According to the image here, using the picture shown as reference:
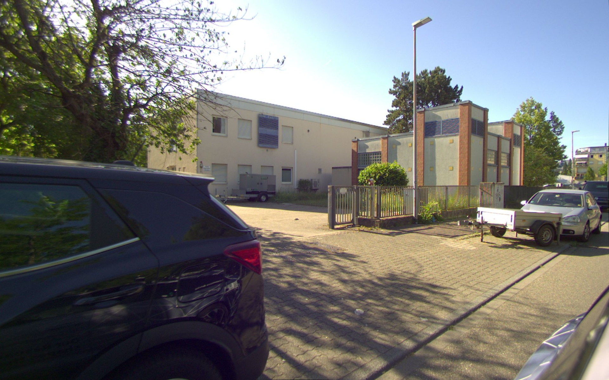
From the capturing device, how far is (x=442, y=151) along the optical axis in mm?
19628

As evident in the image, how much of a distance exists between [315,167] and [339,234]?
75.1 ft

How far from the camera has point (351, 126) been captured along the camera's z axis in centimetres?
3463

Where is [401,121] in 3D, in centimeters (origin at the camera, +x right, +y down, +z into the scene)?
(1104, -683, 3438)

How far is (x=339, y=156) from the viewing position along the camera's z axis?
3353 cm

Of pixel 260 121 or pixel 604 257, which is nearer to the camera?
pixel 604 257

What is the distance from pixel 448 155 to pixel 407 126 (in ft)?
53.5

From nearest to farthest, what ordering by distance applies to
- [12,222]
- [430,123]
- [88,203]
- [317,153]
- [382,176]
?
1. [88,203]
2. [12,222]
3. [382,176]
4. [430,123]
5. [317,153]

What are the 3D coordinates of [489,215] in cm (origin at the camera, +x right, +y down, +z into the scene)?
(530, 78, 884)

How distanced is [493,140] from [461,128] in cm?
409

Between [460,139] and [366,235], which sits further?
[460,139]

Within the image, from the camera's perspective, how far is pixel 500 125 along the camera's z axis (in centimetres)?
2454

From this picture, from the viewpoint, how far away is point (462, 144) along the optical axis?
18634 millimetres

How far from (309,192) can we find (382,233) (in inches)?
857

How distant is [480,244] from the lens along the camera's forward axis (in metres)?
7.80

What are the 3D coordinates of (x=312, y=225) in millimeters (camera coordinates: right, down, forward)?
(416, 1286, 10715)

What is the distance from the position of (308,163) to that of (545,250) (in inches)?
940

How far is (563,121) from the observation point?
142 feet

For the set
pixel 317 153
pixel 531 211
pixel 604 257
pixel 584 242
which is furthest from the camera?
pixel 317 153

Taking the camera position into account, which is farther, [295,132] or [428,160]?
[295,132]

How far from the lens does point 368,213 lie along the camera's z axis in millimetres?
11270

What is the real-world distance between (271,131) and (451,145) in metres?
14.5

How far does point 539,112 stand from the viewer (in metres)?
44.1
